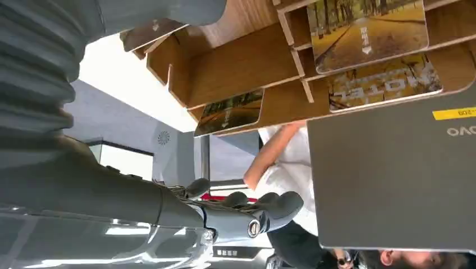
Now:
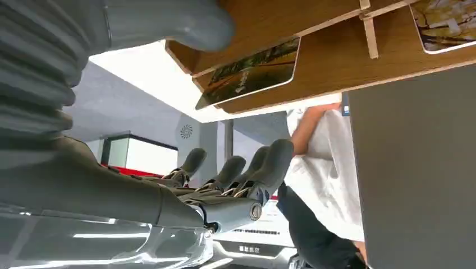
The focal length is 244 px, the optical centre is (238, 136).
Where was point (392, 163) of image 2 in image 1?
[337, 167]
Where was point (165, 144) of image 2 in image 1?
[140, 150]
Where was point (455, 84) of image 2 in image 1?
[382, 107]
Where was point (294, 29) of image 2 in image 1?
[259, 83]
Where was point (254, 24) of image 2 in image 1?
[233, 75]
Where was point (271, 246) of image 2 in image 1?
[249, 248]
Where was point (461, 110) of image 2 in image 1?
[385, 127]
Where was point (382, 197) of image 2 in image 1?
[330, 193]
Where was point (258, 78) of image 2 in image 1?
[237, 118]
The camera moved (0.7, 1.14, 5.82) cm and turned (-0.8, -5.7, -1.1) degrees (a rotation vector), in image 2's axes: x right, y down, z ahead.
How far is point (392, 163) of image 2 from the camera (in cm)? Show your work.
In image 1: (337, 167)
Lens distortion: small
Corrected for the turn = (337, 167) rotated by (0.8, 5.7, 1.1) degrees = (366, 167)
Parallax in x = 366 - 392 = -26 px
Pixels from centre = 366 - 238 = 128 px
Depth = (focal length * move right - pixels from centre * move ahead) / parallax = (244 * 0.7 - 128 * 5.82) / (-26) = (170.8 - 744.96) / (-26) = -574.16 / (-26) = 22.1 cm
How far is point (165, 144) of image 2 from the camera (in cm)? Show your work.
In image 1: (140, 150)
Lens distortion: small
Corrected for the turn = (140, 150) rotated by (0.8, 5.7, 1.1) degrees = (167, 145)
Parallax in x = 167 - 165 = 2 px, too small to triangulate
Depth by eye ~ 369.7 cm
